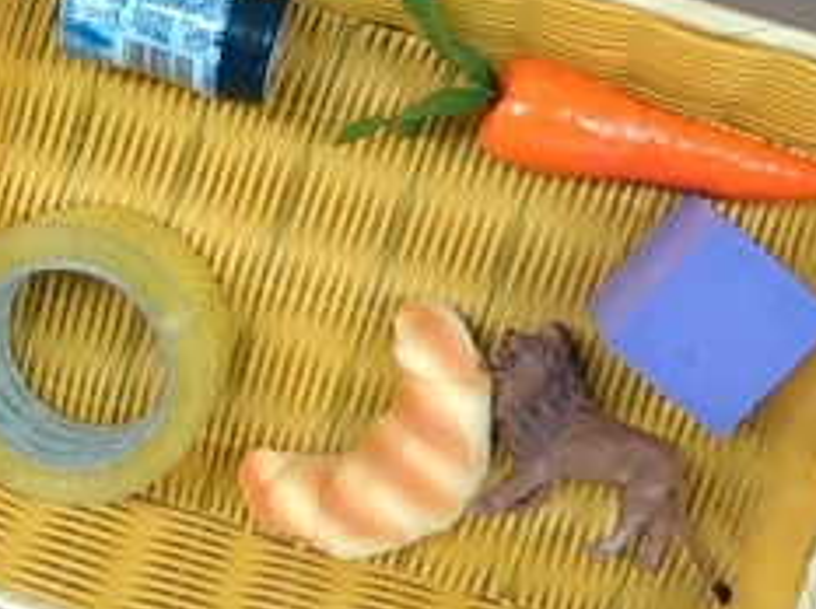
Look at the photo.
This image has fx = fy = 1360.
> If this photo were mirrored top-to-bottom, would the tape appear on the right or left of the striped croissant?
left
> Reading the photo row by row from the bottom, which of the tape or the carrot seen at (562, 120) would you reach first?
the tape
> To put the purple block seen at (709, 320) on the opposite side of the striped croissant in the camera's view, should it be moved left or right?
left
> Shifting my gaze from the purple block seen at (709, 320) to the tape in this shot, do my eyes move left or right?
left
